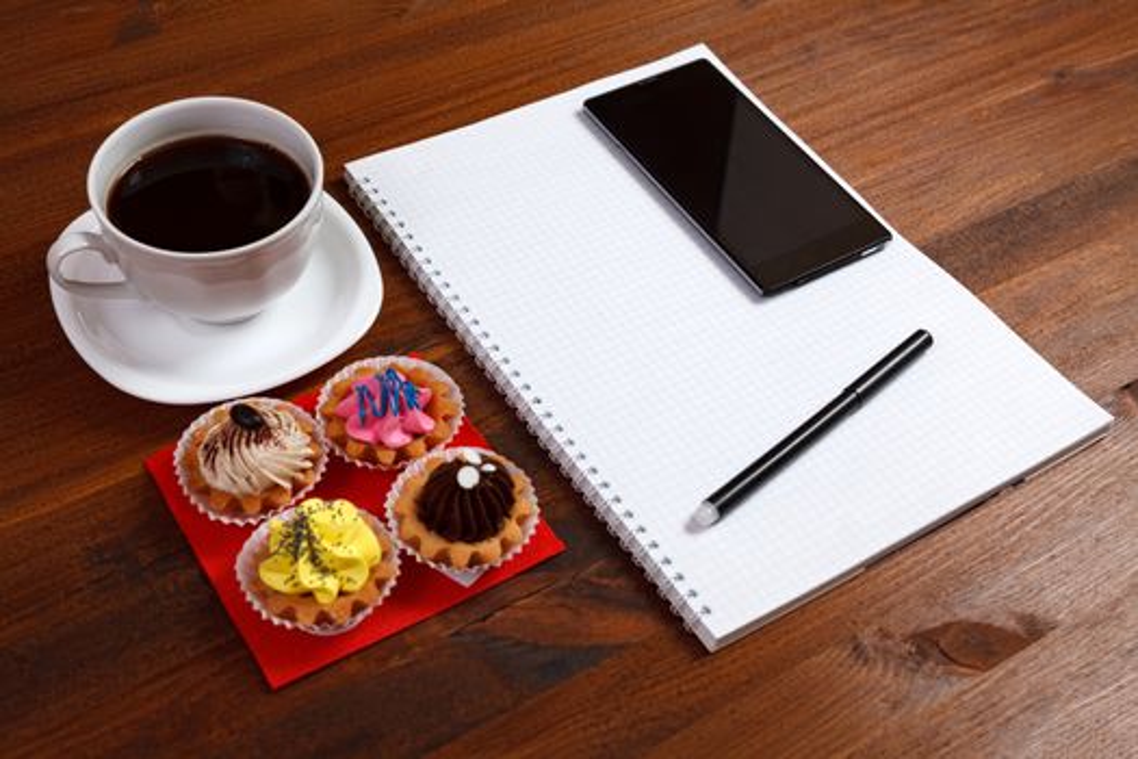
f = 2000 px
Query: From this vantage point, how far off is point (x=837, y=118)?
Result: 41.4 inches.
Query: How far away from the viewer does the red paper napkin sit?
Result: 32.5 inches.
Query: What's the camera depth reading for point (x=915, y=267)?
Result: 38.3 inches.
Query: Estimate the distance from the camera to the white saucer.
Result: 35.1 inches.
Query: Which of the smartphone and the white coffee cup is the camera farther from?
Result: The smartphone.
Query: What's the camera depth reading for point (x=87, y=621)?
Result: 32.1 inches.
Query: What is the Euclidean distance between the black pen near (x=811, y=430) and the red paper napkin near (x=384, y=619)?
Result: 8.2 inches.
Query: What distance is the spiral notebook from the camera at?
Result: 36.1 inches.
